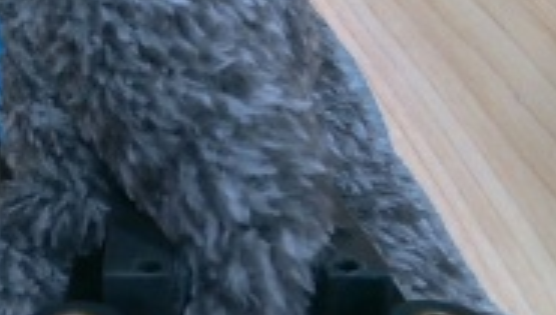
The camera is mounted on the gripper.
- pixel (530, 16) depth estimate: 229 mm.
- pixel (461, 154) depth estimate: 190 mm.
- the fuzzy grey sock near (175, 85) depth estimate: 86 mm.
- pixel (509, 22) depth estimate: 224 mm.
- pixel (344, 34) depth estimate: 196 mm.
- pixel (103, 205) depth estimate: 88 mm.
